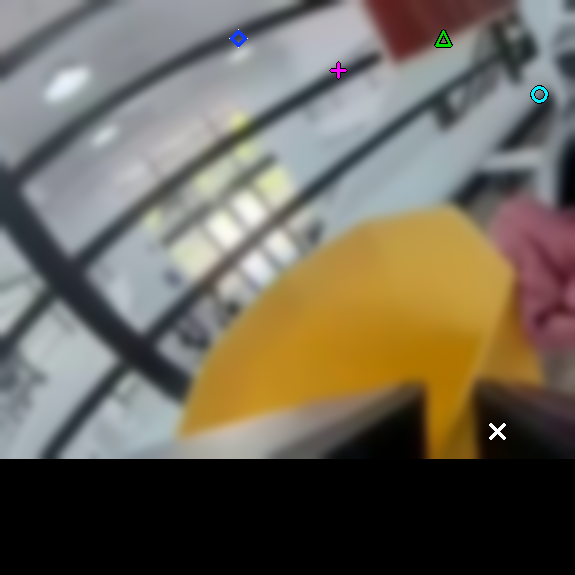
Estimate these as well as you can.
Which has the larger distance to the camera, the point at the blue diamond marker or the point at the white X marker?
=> the point at the blue diamond marker
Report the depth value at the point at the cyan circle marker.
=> about 82.0 centimetres
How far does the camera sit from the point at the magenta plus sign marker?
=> about 72.4 centimetres
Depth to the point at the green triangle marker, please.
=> about 66.4 centimetres
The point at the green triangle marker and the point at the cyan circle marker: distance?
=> about 47.9 centimetres
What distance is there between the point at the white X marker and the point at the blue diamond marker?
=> about 74.5 centimetres
